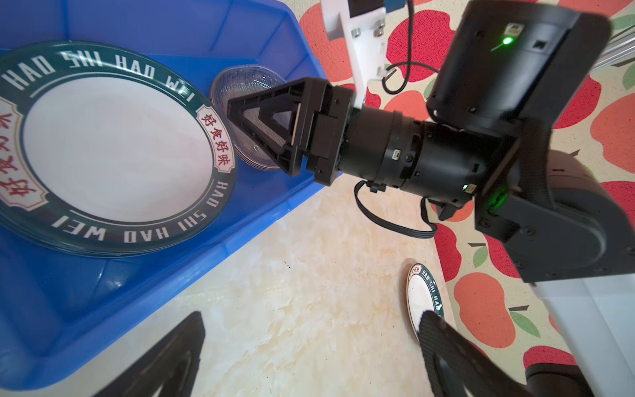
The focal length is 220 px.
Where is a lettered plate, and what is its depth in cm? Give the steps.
Location: (117, 159)
Endpoints: (117, 48), (117, 255)
Apparent size = 255 - 48 = 207 px
Real size ≈ 17.8 cm
Distance = focal length · real size / apparent size = 220 · 17.8 / 207 = 18.9 cm
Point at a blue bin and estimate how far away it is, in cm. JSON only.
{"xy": [73, 301], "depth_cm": 17.0}
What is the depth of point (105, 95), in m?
0.20
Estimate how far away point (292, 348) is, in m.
0.29
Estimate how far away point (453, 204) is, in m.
0.17
